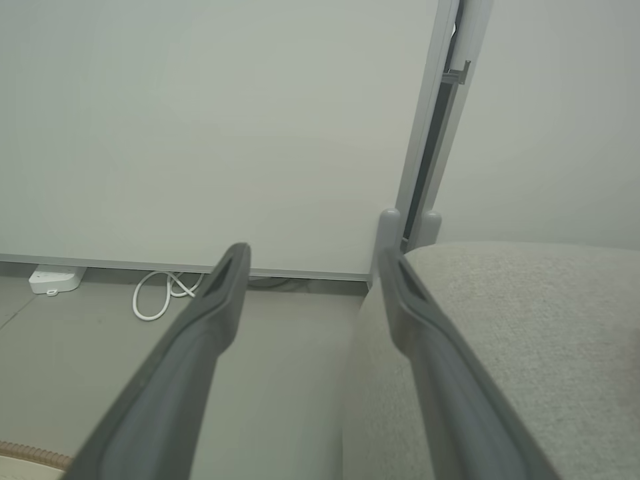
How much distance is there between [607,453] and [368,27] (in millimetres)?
530

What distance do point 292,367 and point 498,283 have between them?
1.416 ft

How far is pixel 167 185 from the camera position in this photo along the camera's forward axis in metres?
0.60

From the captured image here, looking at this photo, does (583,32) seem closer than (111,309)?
Yes

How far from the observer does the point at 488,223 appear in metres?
0.66

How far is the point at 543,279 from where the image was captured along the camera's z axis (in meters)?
0.28

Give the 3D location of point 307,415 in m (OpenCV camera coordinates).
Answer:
(-0.022, 0.283, 0.527)

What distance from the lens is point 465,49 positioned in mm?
491

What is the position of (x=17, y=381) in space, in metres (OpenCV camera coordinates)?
(-0.511, 0.239, 0.524)

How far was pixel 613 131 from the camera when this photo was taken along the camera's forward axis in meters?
0.55

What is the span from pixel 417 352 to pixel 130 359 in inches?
25.78

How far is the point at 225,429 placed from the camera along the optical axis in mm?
497

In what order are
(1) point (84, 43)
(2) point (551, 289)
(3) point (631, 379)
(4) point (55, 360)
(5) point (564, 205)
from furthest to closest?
1. (5) point (564, 205)
2. (4) point (55, 360)
3. (1) point (84, 43)
4. (2) point (551, 289)
5. (3) point (631, 379)

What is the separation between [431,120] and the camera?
0.55 m

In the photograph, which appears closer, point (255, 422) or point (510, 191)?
point (255, 422)

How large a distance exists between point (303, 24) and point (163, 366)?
1.727 ft

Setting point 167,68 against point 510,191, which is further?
point 510,191

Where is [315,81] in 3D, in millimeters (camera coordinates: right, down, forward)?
(-7, -248, 510)

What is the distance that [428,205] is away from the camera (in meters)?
0.63

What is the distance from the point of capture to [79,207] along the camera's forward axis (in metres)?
0.62

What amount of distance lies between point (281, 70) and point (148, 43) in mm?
202

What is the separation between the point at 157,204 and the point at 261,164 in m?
0.22

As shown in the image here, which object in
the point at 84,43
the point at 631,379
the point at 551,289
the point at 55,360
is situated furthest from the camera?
the point at 55,360
